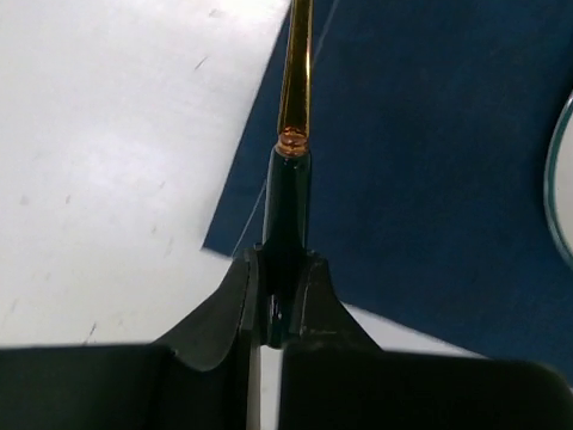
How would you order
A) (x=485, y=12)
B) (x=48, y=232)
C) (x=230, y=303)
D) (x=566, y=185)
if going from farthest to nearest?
(x=48, y=232)
(x=566, y=185)
(x=485, y=12)
(x=230, y=303)

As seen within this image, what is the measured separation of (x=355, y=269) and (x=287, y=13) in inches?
5.64

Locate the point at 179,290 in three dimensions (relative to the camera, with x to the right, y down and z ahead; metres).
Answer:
(-0.066, 0.047, 0.291)

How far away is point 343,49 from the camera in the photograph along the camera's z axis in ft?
0.741

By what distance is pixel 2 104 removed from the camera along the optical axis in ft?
0.820

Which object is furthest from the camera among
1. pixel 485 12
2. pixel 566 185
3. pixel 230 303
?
pixel 566 185

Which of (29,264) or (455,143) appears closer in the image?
(455,143)

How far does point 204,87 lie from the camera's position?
0.785 feet

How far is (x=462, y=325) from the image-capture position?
28.5 centimetres

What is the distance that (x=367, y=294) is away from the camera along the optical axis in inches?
11.05

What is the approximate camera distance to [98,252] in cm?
28.3

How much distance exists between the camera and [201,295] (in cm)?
29.1

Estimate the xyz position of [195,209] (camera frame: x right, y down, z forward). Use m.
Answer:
(-0.052, -0.003, 0.267)

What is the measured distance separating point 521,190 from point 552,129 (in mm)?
35

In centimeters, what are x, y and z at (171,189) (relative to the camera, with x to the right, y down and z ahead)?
(-6.4, -1.4, 26.3)

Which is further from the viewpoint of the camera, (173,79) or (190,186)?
(190,186)

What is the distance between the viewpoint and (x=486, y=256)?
0.266 metres

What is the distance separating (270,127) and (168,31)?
67 millimetres

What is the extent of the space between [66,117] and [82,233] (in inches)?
2.70

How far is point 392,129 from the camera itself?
0.240 metres

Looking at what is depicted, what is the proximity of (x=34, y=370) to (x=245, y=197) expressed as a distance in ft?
0.746

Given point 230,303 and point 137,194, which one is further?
point 137,194

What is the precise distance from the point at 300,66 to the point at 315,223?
152 millimetres
